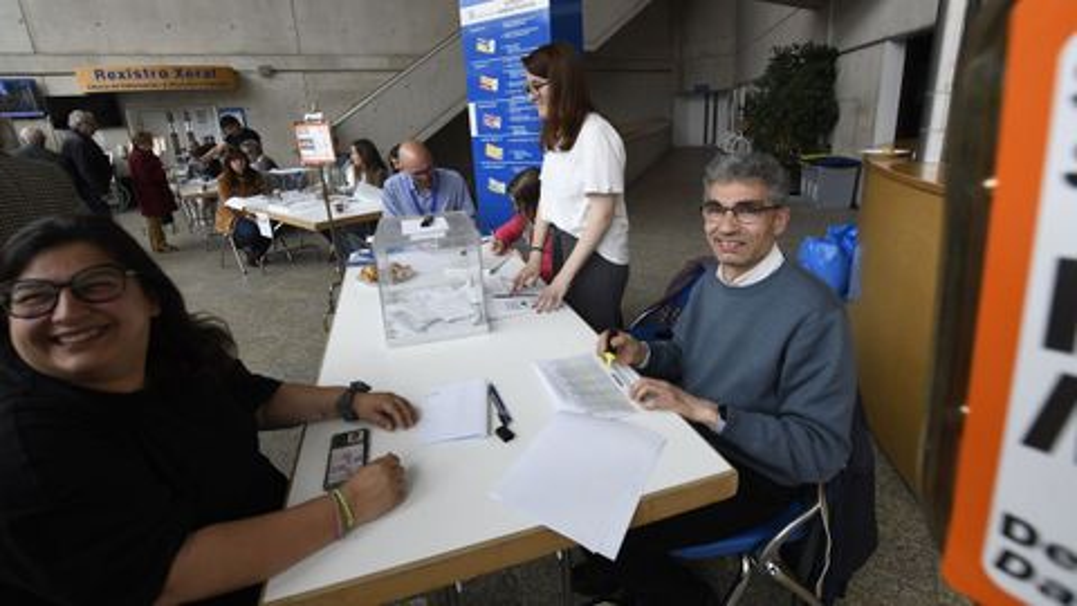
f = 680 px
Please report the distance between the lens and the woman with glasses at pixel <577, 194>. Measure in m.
1.896 m.

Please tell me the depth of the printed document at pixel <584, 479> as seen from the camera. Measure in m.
1.054 m.

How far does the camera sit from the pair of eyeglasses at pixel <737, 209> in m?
1.258 m.

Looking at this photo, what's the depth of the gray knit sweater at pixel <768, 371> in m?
1.206 m.

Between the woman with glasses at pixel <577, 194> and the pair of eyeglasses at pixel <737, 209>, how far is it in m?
0.701 m.

